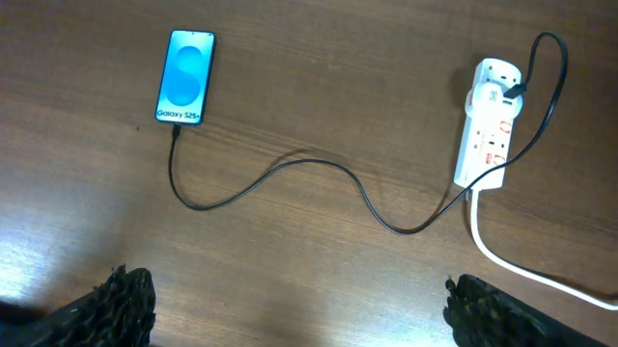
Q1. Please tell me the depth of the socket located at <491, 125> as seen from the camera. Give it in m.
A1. 0.476 m

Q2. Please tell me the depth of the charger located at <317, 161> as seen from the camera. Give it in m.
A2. 0.493 m

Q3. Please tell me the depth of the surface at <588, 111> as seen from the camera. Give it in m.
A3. 0.508 m

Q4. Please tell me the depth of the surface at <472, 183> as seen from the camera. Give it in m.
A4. 0.465 m

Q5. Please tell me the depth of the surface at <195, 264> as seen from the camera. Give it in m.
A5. 0.469 m

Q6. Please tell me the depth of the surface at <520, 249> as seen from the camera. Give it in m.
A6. 0.472 m

